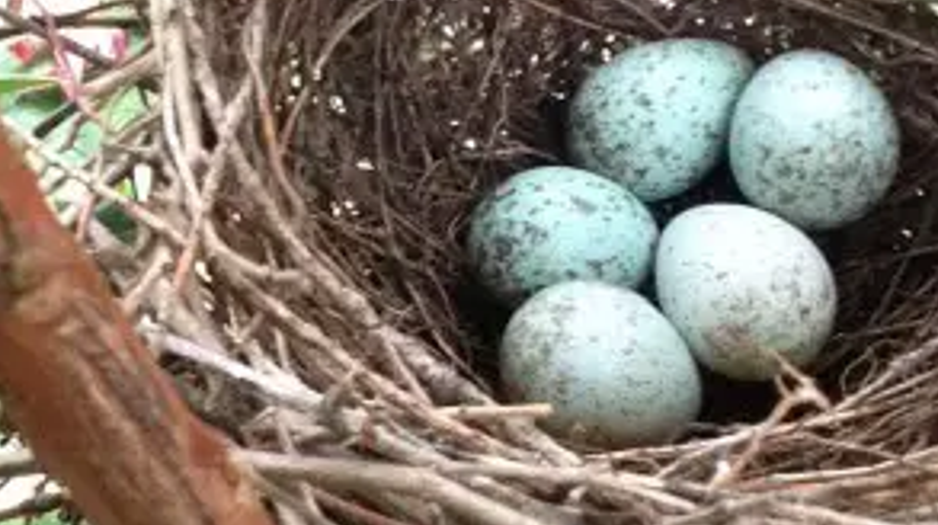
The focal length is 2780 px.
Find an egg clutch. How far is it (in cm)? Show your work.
Location: (705, 257)
Edges: (510, 398), (853, 65)
Size in the image = √((853 − 510)² + (398 − 65)²) = 478 px
Physical size ≈ 6.8 cm
Depth = focal length × physical size ÷ size in the image = 2780 × 6.8 ÷ 478 = 39.5 cm
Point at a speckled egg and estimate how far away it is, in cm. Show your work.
Location: (600, 366)
Edges: (510, 321), (696, 411)
Size in the image = √((696 − 510)² + (411 − 321)²) = 207 px
Physical size ≈ 2.8 cm
Depth = focal length × physical size ÷ size in the image = 2780 × 2.8 ÷ 207 = 37.6 cm
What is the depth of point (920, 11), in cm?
40.8
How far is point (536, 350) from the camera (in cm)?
37.4
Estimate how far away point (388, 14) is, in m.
0.398
